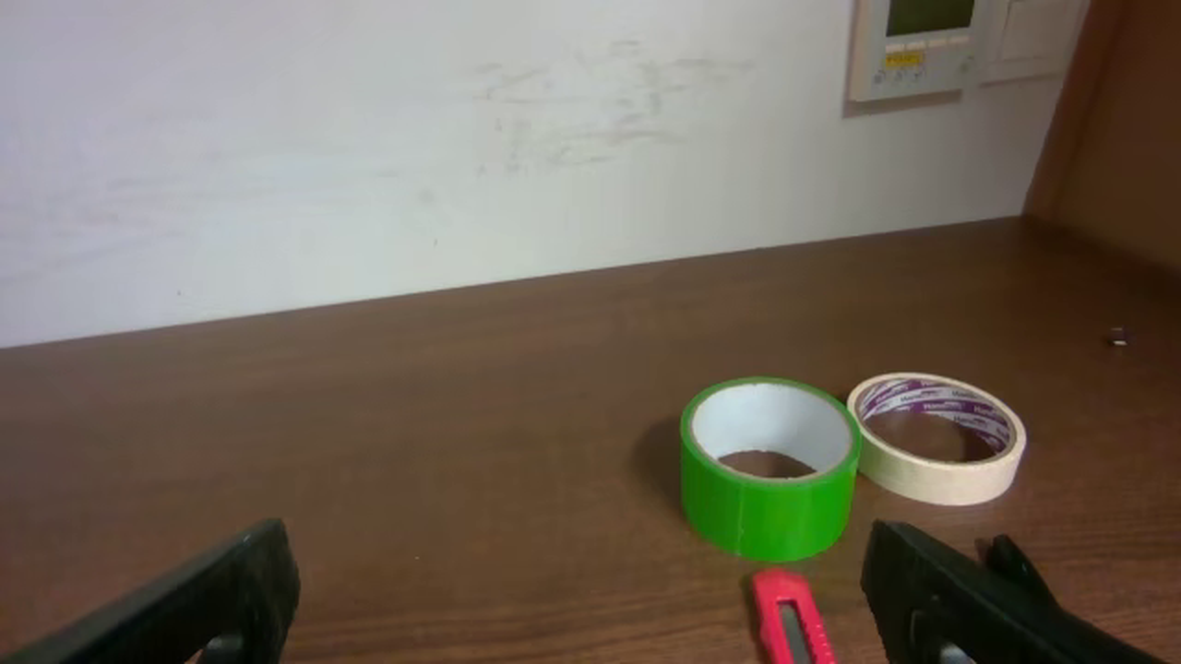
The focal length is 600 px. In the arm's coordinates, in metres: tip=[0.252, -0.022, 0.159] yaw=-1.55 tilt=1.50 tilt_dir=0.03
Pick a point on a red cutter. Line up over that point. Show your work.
Red cutter: at (794, 637)
Where the gripper would land: below the picture
Offset right in the picture ≈ 0.072 m
Offset up in the picture ≈ 0.092 m
Picture right, in the arm's axes = (cos(yaw), sin(yaw)) = (cos(-1.55), sin(-1.55)) = (0.021, -1.000)
Picture up, in the arm's axes = (-sin(yaw), cos(yaw)) = (1.000, 0.021)
Move = offset right × picture right + offset up × picture up = 0.072 × (0.021, -1.000) + 0.092 × (1.000, 0.021) = (0.094, -0.070) m
Target = tip + move = (0.252, -0.022) + (0.094, -0.070) = (0.346, -0.092) m
Distance to move = √(0.094² + (-0.070)²) = 0.117 m
Lined up before moving (within 0.02 m)? 0.117 ≥ 0.02, so no
